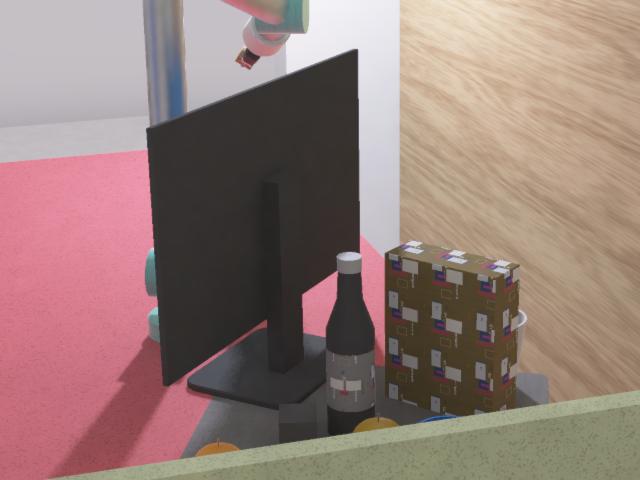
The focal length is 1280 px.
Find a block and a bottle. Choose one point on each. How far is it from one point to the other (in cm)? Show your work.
Block: pixel (297, 422), depth ≈ 152.8 cm
Bottle: pixel (349, 351), depth ≈ 153.6 cm
Offset across the image ≈ 10.4 cm
Depth offset = 153.6 - 152.8 = 0.8 cm
Total distance = √(offset across the image² + depth offset²) = √(10.4² + 0.8²) = 10.4 cm
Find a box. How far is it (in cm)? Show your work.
Position in the image: (450, 329)
Opposite edges: (385, 326), (517, 331)
Apparent span = √((517 - 385)² + (331 - 326)²) = 132 px
Real span ≈ 17.3 cm
Depth = focal length · real span / apparent span = 1280 · 17.3 / 132 = 167.8 cm
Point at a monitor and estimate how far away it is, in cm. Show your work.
Position in the image: (254, 229)
Opposite edges: (252, 87), (255, 404)
Apparent span = √((255 - 252)² + (404 - 87)²) = 317 px
Real span ≈ 41.0 cm
Depth = focal length · real span / apparent span = 1280 · 41.0 / 317 = 165.6 cm
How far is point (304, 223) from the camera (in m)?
1.786
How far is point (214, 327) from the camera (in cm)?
161.1
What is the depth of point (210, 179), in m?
1.555
